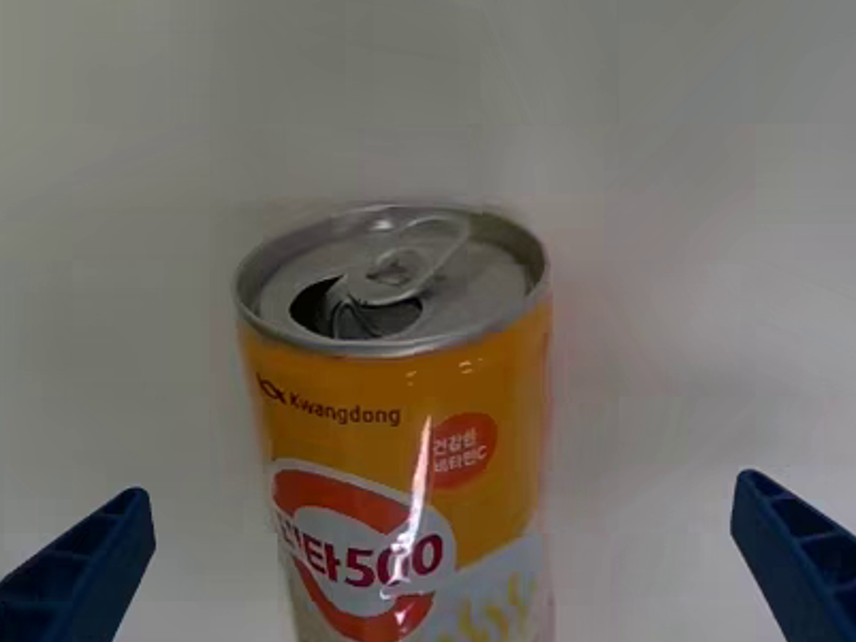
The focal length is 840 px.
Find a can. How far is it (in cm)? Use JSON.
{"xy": [400, 399], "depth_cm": 12.1}
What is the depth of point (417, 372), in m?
0.120
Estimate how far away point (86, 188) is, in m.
0.181
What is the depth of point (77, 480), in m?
0.223
